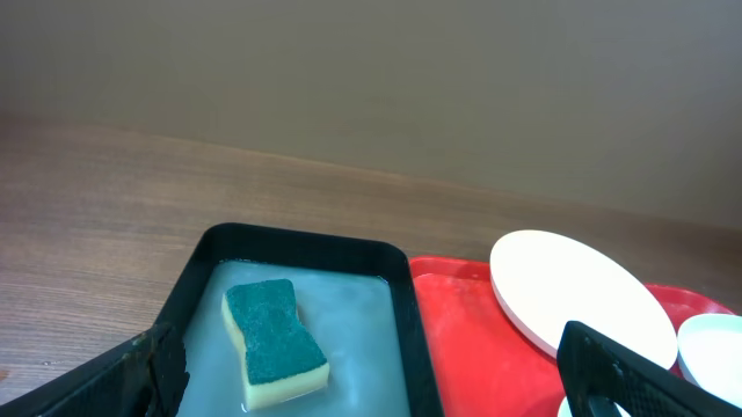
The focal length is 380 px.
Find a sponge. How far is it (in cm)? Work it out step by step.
Location: (273, 341)
Edge pixels: (237, 350), (309, 333)
Apparent span = √((309 − 237)² + (350 − 333)²) = 74 px
True span ≈ 5.1 cm
Depth = focal length × true span ÷ apparent span = 380 × 5.1 ÷ 74 = 26.2 cm
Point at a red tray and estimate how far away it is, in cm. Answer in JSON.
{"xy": [475, 336], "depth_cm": 34.3}
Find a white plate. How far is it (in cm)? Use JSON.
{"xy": [575, 294], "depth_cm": 41.8}
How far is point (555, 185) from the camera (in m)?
0.654
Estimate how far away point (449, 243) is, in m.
0.475
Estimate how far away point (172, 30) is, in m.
0.504
